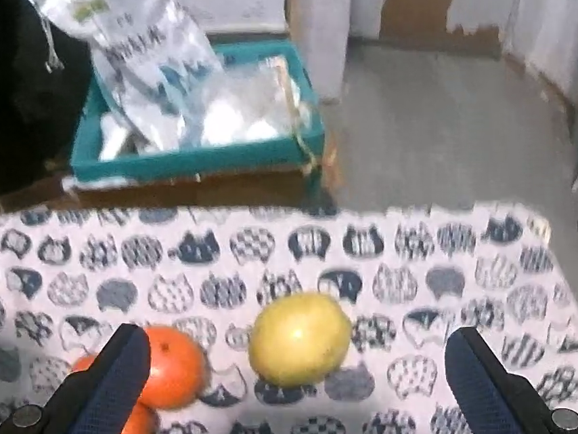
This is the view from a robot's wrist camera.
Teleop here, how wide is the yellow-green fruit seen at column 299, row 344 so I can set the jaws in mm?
73 millimetres.
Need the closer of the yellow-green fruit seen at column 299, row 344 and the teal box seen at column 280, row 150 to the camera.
The yellow-green fruit.
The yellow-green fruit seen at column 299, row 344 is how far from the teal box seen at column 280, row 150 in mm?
315 millimetres.
